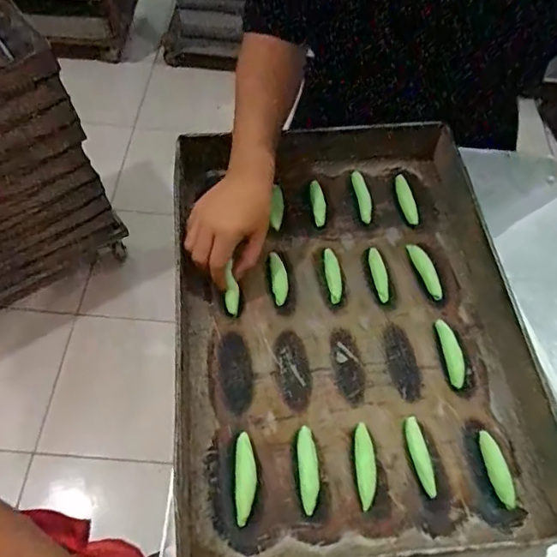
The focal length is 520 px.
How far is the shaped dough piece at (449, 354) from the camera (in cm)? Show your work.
Endpoints: (441, 319), (460, 389)
Physical size ≈ 8.4 cm
Size in pixels = √((460 − 441)² + (389 − 319)²) = 73 px
Depth = focal length × physical size / size in pixels = 520 × 8.4 / 73 = 59.8 cm
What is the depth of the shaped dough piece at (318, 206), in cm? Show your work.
Endpoints: (314, 179), (322, 227)
Physical size ≈ 6.5 cm
Size in pixels = √((322 − 314)² + (227 − 179)²) = 49 px
Depth = focal length × physical size / size in pixels = 520 × 6.5 / 49 = 69.0 cm
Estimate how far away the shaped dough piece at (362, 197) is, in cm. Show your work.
Endpoints: (355, 170), (369, 224)
Physical size ≈ 7.5 cm
Size in pixels = √((369 − 355)² + (224 − 170)²) = 56 px
Depth = focal length × physical size / size in pixels = 520 × 7.5 / 56 = 69.6 cm
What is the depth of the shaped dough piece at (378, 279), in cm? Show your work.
Endpoints: (371, 247), (387, 302)
Physical size ≈ 7.1 cm
Size in pixels = √((387 − 371)² + (302 − 247)²) = 57 px
Depth = focal length × physical size / size in pixels = 520 × 7.1 / 57 = 64.8 cm
